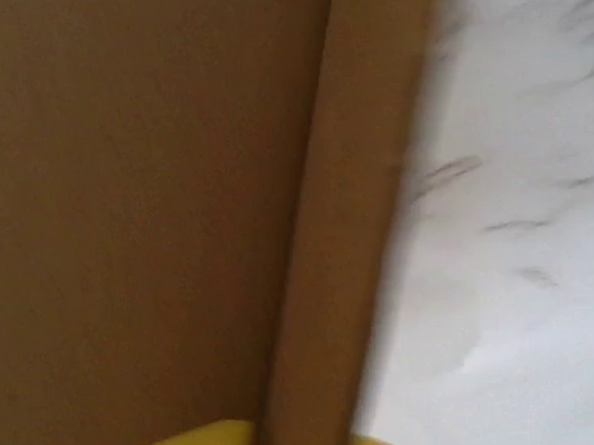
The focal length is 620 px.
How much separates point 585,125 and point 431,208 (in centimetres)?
3.8

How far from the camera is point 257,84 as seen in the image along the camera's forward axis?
100 mm

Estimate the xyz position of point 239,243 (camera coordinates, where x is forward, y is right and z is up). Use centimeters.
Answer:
(10.5, -1.0, -0.4)

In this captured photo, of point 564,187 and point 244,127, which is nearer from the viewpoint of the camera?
point 244,127

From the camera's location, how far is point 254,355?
110mm

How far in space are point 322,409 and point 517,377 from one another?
80 millimetres

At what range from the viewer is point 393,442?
0.13 metres

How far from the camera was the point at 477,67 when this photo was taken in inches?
4.55

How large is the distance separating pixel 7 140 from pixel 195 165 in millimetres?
28

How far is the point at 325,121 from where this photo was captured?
96 millimetres

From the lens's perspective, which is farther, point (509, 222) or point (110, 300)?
point (509, 222)

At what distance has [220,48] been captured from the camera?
97 mm

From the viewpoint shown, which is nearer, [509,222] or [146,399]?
[146,399]

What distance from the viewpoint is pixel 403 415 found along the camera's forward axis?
0.416 feet

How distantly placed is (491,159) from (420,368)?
4.4cm

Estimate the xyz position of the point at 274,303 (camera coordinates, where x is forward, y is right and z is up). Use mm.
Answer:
(109, -4, -14)

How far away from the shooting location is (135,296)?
100 millimetres
